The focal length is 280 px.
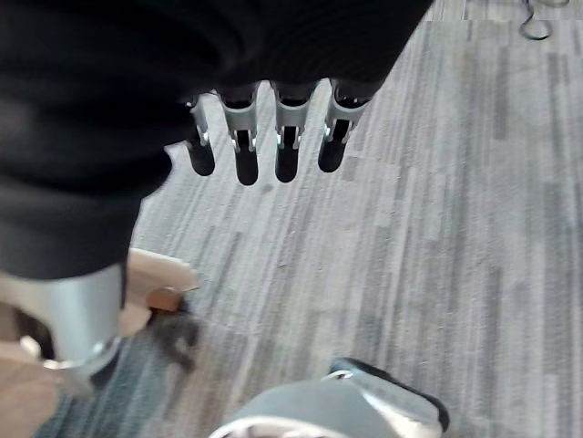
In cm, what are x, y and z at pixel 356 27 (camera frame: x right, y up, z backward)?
(1.7, 5.0, -6.8)

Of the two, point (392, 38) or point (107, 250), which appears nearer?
point (392, 38)

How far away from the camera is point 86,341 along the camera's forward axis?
0.15 m

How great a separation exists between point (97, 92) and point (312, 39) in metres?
0.05

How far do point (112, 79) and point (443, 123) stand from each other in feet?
2.74

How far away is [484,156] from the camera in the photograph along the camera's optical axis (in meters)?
0.68

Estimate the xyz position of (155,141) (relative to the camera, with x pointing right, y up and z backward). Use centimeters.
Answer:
(-3.5, 2.5, -7.7)

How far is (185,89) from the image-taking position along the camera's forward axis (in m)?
0.07

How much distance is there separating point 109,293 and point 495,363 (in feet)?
2.06

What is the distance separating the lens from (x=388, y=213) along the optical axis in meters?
0.65

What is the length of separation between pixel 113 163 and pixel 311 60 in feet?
0.21

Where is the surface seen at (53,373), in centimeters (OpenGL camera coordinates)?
(-13.0, -7.7, -15.9)

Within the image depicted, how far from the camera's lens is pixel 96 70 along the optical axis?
6.2 cm

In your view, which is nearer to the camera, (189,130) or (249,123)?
(189,130)

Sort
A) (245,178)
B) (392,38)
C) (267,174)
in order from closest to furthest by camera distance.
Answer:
1. (392,38)
2. (245,178)
3. (267,174)

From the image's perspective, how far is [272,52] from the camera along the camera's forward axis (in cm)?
6.9

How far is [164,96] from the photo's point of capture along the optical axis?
68 millimetres

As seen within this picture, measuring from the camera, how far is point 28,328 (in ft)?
0.46

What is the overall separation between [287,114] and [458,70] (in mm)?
897

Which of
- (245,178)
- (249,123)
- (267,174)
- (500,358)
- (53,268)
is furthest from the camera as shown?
(267,174)

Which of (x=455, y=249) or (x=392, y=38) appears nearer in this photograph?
(x=392, y=38)

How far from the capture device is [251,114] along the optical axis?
0.16m

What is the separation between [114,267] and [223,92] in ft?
0.31
